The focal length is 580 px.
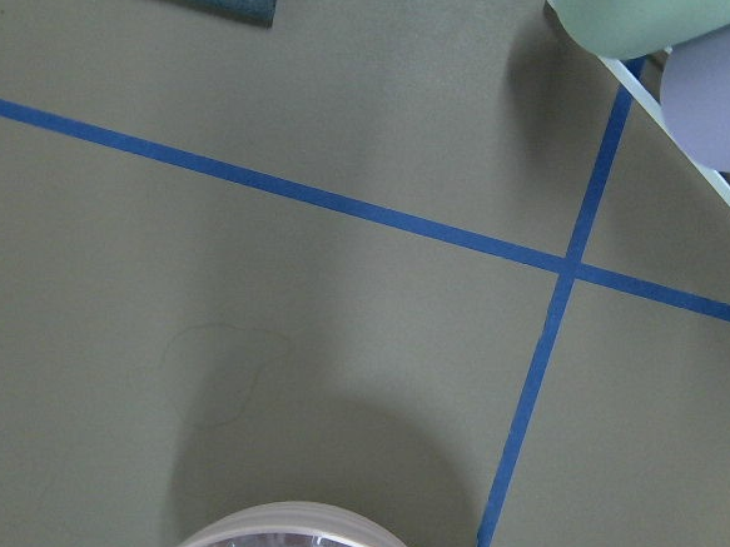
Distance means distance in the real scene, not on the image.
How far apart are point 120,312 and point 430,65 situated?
0.800 ft

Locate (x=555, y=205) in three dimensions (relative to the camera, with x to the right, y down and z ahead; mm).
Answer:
(115, -41, 350)

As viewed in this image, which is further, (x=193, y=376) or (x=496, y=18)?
(x=193, y=376)

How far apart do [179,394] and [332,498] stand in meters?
0.118

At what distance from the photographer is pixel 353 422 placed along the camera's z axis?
36.4cm

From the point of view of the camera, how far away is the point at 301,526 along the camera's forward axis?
272mm

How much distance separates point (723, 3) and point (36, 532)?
1.547 feet

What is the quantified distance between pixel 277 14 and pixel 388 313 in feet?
0.631

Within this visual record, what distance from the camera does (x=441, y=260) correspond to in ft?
1.164

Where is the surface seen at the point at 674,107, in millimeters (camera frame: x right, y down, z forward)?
(148, -80, 276)

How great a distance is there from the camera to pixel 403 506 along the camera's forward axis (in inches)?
14.44

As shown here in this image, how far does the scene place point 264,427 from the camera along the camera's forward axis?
1.203 ft

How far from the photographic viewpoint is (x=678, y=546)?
362 mm

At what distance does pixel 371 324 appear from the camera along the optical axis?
35.9 centimetres

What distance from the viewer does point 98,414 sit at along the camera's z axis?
14.58 inches

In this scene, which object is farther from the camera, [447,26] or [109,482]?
[109,482]

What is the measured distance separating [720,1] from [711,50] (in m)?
0.040

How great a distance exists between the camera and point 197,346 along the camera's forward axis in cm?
36.5

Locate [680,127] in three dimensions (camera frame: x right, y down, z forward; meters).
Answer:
(0.151, -0.070, 0.277)

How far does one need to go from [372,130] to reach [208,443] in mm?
222
